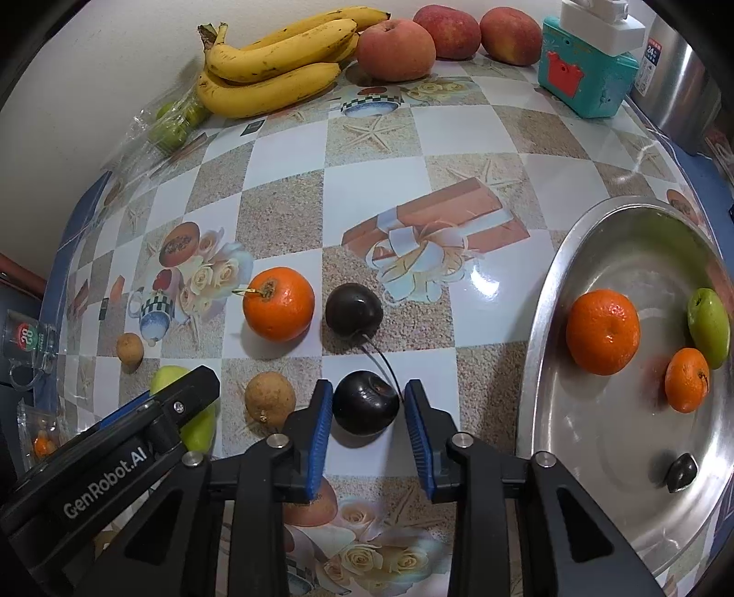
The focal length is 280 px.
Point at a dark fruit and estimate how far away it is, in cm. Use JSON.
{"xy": [365, 402], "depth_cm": 10.9}
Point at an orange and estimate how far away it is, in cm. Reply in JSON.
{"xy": [602, 328], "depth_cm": 8.6}
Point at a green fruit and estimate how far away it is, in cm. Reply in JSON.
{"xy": [197, 434], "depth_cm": 11.6}
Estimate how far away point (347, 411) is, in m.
0.111
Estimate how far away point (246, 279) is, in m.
0.161
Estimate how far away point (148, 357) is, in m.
0.167
